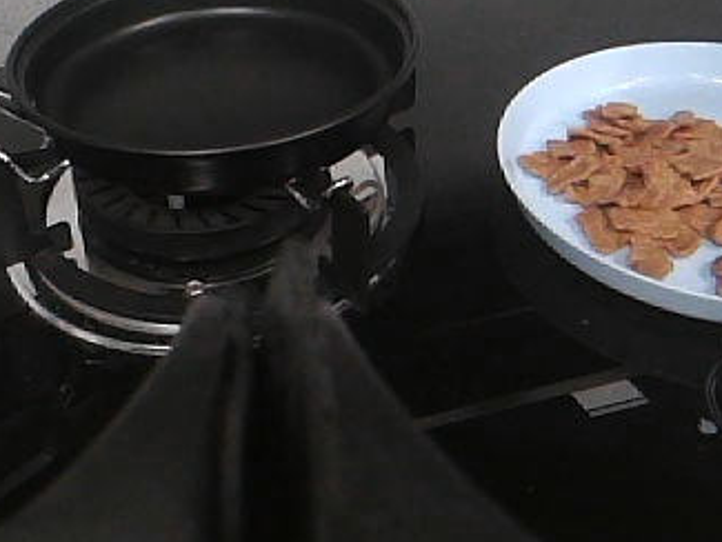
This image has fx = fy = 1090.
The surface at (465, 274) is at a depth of 17.8 inches.
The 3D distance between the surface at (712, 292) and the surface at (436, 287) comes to 4.1 inches.
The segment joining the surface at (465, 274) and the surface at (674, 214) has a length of 3.5 inches.
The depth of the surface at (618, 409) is 15.6 inches.
